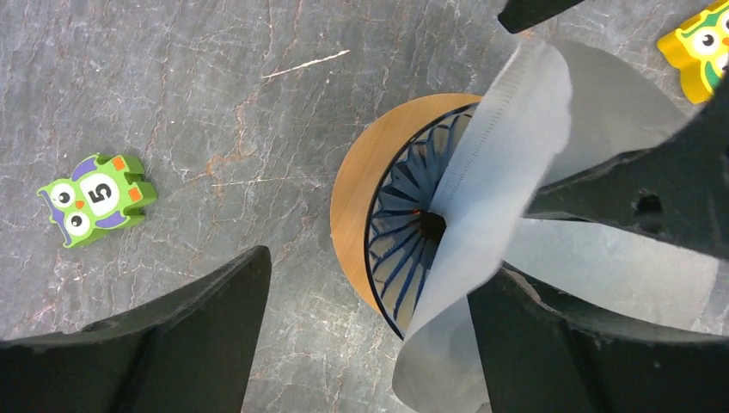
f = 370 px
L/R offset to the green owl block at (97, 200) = Left 19 cm.
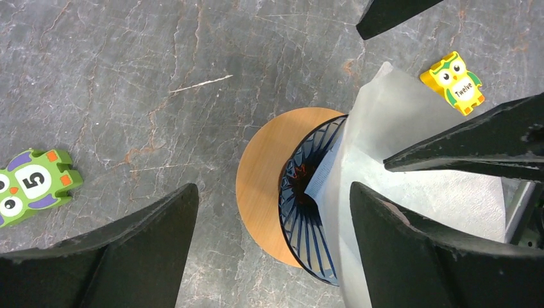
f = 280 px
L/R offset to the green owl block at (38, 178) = Left 21 cm.
